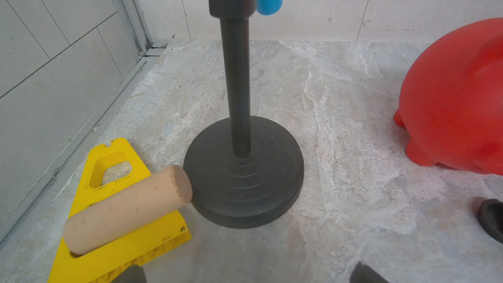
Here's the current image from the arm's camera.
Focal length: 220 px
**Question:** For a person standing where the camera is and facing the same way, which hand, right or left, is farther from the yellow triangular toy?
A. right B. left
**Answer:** A

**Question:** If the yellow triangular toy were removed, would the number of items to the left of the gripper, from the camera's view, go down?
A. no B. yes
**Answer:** B

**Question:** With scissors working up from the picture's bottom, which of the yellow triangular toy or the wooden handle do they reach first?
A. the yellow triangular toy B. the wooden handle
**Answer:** A

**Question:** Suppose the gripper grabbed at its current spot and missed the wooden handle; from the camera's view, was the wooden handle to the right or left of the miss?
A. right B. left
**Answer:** B

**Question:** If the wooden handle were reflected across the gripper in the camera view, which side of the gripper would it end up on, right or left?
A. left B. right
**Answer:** B

